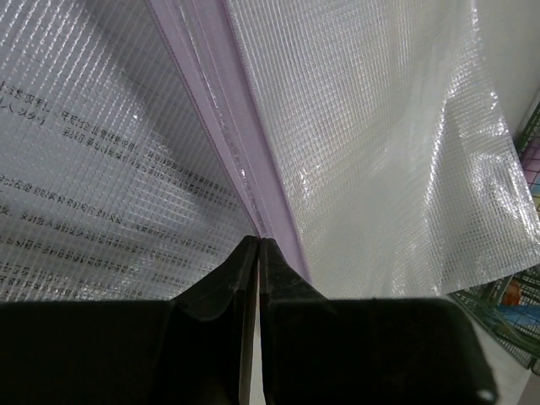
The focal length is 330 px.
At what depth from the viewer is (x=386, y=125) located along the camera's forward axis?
0.711ft

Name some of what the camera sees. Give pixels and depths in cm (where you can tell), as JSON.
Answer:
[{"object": "purple zipper strip", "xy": [245, 143], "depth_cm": 16.1}, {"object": "mesh", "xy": [84, 169]}]

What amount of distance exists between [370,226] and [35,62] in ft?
0.661

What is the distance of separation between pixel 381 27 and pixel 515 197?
0.188 m

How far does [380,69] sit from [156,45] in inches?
5.35

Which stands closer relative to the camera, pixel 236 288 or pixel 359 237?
pixel 236 288

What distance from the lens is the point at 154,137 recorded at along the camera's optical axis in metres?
0.139

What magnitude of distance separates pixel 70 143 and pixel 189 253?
2.73 inches

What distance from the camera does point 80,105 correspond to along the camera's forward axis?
0.401ft

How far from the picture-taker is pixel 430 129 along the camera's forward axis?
24.6 centimetres

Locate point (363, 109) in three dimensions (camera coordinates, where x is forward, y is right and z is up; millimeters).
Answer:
(201, 56, 60)

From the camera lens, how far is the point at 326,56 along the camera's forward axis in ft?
0.583

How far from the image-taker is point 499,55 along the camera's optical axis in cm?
27.7

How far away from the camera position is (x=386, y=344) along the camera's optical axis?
31mm

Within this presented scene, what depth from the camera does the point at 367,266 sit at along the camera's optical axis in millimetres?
238

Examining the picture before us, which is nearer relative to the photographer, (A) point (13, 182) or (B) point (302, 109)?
(A) point (13, 182)

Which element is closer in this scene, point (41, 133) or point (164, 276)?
point (41, 133)

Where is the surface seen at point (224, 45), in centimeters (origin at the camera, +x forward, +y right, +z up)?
(14.5, -2.1, 7.2)
